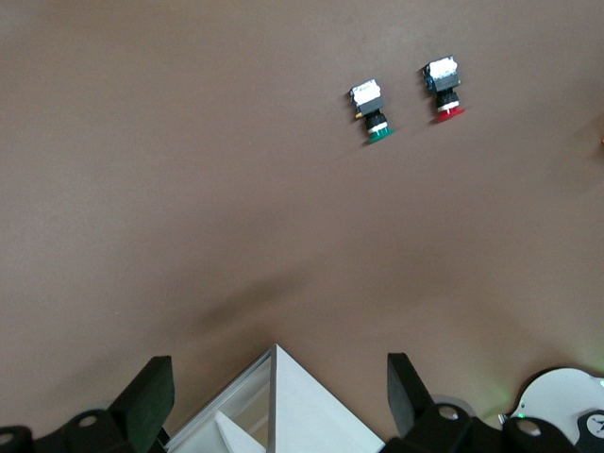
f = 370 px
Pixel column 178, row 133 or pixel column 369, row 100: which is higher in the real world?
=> pixel column 369, row 100
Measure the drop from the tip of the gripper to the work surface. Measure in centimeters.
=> 39.5
